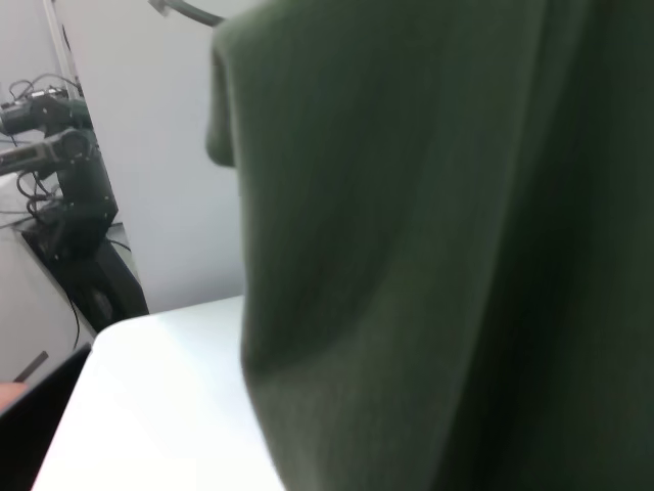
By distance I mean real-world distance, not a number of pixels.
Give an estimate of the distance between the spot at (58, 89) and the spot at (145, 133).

approximately 85.7 centimetres

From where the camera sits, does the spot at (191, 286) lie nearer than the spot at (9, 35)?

yes

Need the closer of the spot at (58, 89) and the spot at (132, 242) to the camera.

the spot at (132, 242)

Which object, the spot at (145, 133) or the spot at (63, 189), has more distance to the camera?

the spot at (63, 189)

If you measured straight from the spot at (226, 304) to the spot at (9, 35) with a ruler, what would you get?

approximately 200.2 centimetres

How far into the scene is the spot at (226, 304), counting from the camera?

approximately 65.6 centimetres

